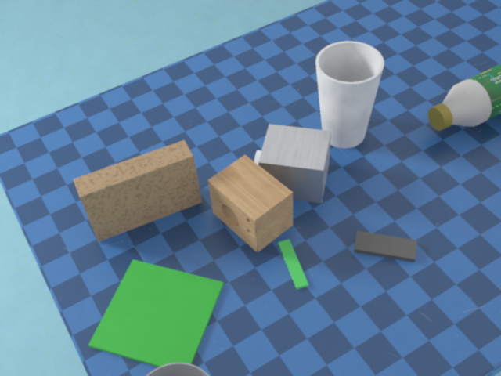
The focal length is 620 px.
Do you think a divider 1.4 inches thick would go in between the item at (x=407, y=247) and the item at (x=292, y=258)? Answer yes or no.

yes

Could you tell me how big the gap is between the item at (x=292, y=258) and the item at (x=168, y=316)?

2.8 inches

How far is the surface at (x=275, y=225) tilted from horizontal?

90 degrees

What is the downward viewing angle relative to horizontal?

50 degrees

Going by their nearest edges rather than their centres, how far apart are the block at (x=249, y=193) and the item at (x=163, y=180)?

0.8 inches

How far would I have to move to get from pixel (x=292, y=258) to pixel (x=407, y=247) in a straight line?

4.9 inches

